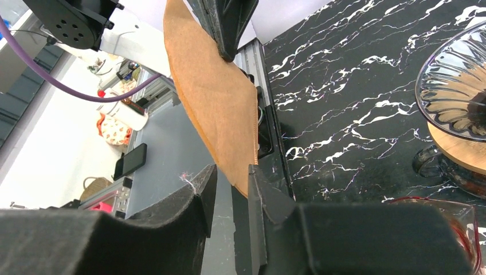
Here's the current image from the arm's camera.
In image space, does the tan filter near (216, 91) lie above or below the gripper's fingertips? Above.
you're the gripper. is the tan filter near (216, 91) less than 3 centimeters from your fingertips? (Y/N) N.
